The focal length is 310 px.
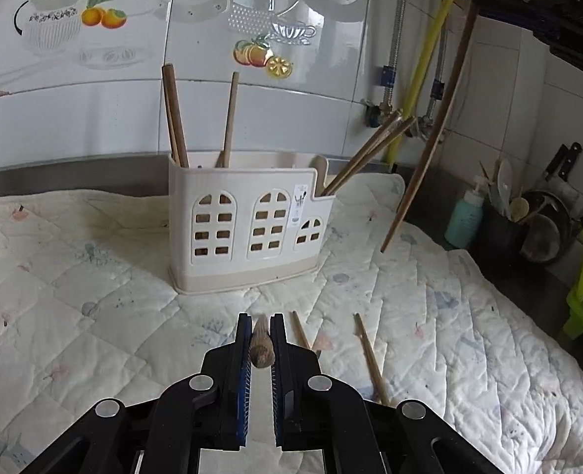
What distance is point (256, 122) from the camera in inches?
17.91

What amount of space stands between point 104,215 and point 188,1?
0.329 m

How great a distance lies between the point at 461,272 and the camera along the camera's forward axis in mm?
465

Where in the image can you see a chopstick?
[262,346]

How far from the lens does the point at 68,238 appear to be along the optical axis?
1.116 feet

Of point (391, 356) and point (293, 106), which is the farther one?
point (293, 106)

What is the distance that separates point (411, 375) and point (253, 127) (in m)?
0.406

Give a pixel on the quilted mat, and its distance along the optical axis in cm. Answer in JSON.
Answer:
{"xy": [61, 282], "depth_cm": 27.6}

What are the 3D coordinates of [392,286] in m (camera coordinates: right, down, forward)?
(0.141, 0.068, 0.404)

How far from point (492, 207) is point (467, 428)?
18.40 inches

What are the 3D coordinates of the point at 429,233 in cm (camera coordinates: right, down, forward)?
(30.4, -1.0, 62.1)

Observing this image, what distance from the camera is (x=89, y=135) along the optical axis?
1.115ft

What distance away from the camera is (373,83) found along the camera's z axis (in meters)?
0.514

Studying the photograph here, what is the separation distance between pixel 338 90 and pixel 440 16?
0.266m

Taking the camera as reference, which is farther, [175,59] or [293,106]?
[293,106]

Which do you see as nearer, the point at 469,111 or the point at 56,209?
the point at 56,209

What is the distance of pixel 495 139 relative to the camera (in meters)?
0.557

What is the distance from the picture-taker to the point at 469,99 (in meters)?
0.593

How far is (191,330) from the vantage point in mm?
272
